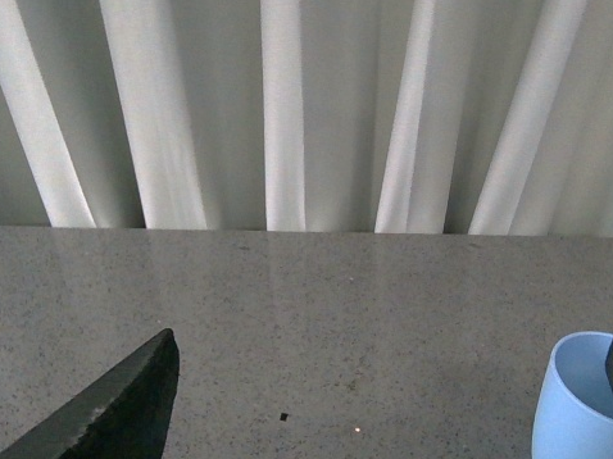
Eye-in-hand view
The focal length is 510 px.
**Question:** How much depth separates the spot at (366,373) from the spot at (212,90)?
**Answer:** 128 millimeters

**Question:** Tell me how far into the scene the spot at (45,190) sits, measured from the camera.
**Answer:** 622 millimeters

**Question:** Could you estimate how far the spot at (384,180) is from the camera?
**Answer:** 605 millimeters

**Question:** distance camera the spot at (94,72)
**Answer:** 571 millimeters

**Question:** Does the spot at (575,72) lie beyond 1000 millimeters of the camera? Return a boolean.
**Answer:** false

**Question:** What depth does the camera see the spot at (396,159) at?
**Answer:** 570 millimeters

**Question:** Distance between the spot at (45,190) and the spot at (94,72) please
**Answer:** 155 millimeters

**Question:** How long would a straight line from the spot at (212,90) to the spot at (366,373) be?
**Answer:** 340 millimeters

